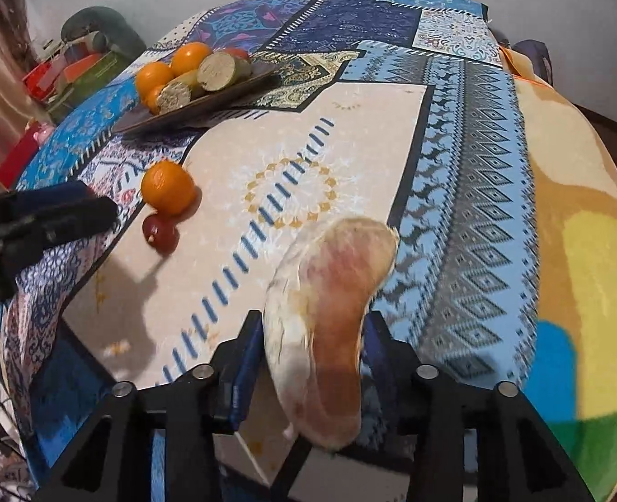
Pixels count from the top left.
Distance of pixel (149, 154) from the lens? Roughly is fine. 218 mm
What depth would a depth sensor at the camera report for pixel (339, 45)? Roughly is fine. 303 mm
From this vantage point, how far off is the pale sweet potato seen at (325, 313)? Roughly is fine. 108 mm
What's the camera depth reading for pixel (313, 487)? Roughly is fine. 85 mm
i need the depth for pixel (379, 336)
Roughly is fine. 96 mm
